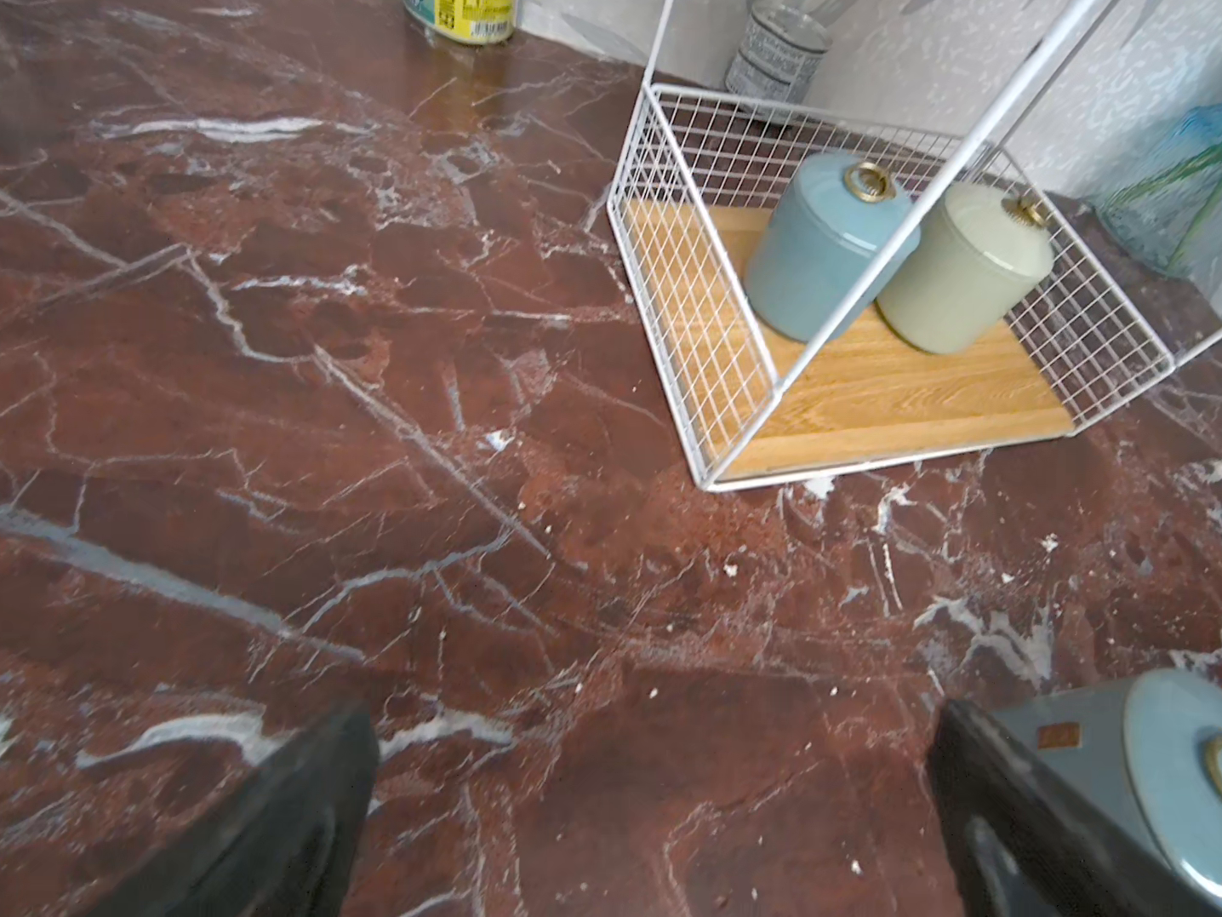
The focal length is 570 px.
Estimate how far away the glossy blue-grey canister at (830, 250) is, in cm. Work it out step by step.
True span: about 5.7 cm
Opposite edges: (775, 209), (861, 274)
Apparent span = sqrt((861 - 775)^2 + (274 - 209)^2) = 108 px
Depth = focal length * true span / apparent span = 570 * 5.7 / 108 = 30.1 cm
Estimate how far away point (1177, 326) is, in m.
0.56
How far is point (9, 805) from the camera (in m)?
0.16
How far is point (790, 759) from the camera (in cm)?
23.5
